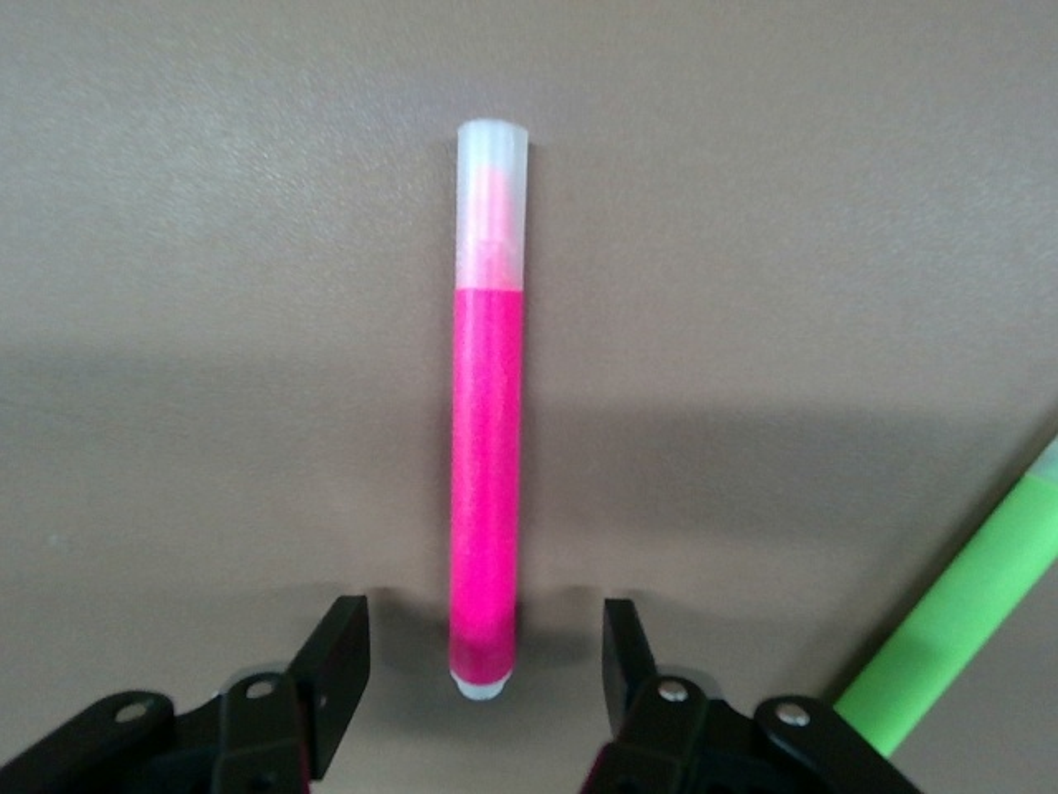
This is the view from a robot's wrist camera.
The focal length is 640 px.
[INFO] the magenta pen near (488,465) length estimate: 5.2 inches
[INFO] the magenta pen near (488,465) aperture needed: 0.6 inches
[INFO] lens-to-lime green pen near (959,622) distance: 6.0 inches
